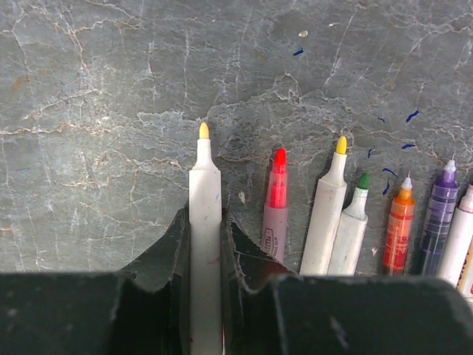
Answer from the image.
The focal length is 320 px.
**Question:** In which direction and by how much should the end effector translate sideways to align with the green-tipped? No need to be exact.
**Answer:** Around 7 centimeters right.

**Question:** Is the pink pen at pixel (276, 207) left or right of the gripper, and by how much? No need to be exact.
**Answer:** About 3 centimeters right.

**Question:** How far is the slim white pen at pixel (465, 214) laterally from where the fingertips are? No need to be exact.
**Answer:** About 12 centimeters right, I think.

